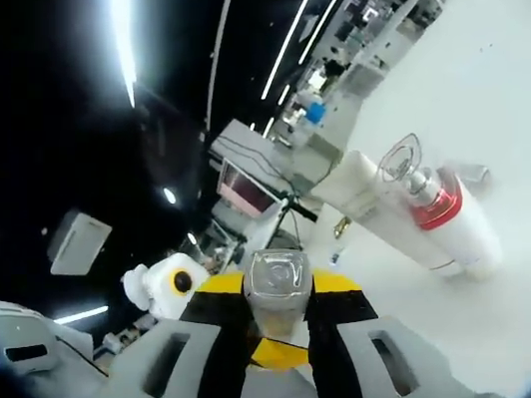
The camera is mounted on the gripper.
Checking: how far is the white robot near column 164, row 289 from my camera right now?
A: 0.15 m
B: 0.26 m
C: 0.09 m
A
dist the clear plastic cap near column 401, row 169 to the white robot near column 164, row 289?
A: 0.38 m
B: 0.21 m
B
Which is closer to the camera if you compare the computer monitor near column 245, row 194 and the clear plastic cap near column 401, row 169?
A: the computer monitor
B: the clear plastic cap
B
